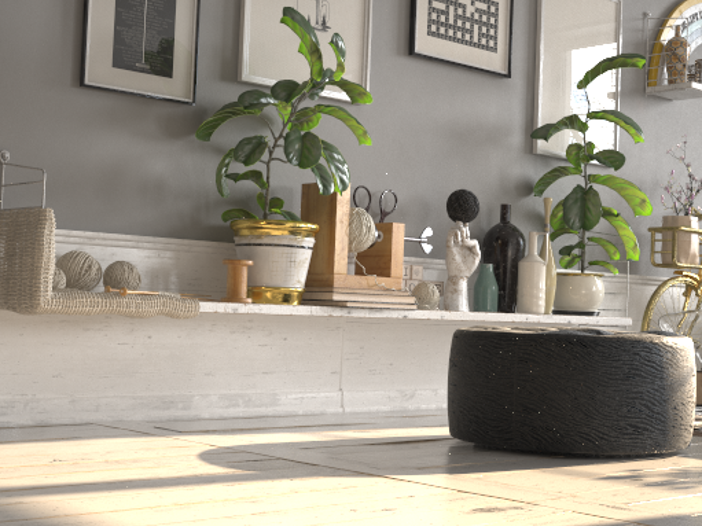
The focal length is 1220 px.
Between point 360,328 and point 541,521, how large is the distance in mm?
2399

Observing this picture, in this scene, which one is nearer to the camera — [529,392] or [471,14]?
[529,392]

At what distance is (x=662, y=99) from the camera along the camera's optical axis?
19.4 feet

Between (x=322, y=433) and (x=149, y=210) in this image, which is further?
(x=149, y=210)

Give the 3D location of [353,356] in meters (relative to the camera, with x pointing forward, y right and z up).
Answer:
(4.60, 0.01, -0.35)

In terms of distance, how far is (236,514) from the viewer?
7.41 ft

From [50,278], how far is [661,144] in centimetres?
345

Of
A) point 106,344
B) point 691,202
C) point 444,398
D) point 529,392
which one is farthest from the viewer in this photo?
point 691,202

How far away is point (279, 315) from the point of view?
4.38m

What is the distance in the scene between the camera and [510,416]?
3312 mm

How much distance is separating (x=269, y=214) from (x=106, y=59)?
31.9 inches

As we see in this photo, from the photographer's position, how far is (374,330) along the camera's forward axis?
15.3 ft

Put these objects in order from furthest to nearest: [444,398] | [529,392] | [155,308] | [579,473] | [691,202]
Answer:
[691,202], [444,398], [155,308], [529,392], [579,473]

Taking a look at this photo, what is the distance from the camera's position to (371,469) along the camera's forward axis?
2.93 metres

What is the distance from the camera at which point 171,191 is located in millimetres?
4095

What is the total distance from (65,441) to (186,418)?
79cm

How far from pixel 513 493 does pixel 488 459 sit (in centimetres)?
62

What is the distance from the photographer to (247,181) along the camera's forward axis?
4.30 m

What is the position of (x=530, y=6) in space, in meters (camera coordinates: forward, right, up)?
(5.27, 0.79, 1.13)

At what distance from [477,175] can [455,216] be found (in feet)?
1.28

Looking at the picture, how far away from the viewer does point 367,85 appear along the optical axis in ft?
15.1

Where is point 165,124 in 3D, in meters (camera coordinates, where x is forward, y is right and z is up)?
(4.08, -0.61, 0.46)

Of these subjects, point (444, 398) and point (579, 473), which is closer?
point (579, 473)
